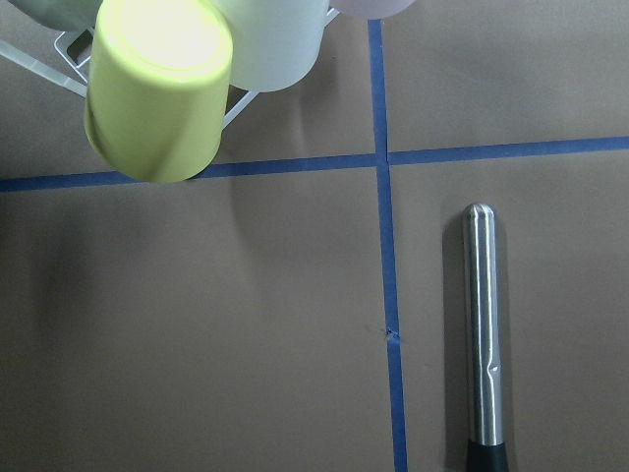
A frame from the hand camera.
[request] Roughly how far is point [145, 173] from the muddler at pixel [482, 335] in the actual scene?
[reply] Approx. 25.1 cm
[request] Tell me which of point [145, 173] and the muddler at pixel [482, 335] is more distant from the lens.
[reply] The muddler at pixel [482, 335]
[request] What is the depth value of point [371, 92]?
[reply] Approx. 34.2 cm
